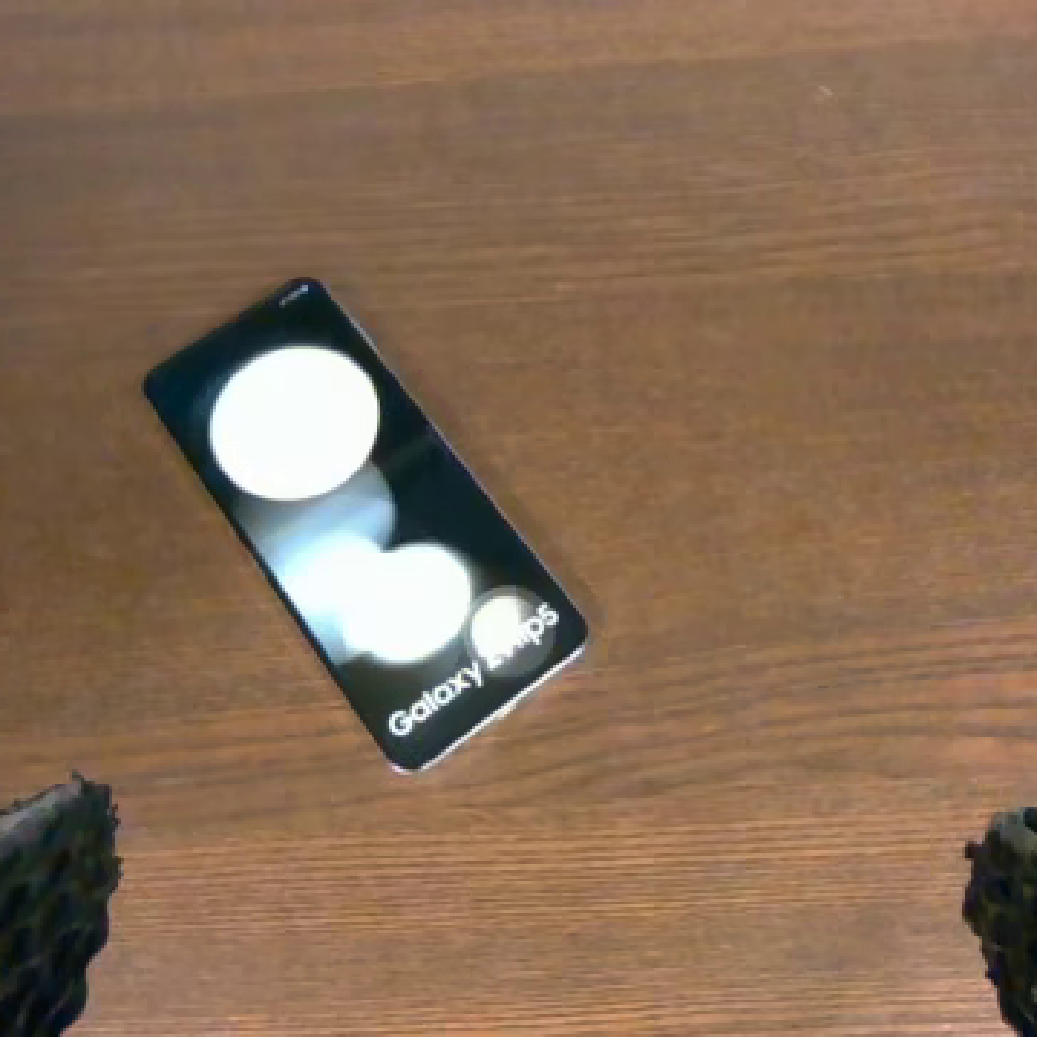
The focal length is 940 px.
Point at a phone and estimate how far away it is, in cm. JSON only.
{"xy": [442, 623], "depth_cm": 28.5}
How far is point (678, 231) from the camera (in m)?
0.34
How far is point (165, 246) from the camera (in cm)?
34.8
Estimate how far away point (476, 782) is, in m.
0.28
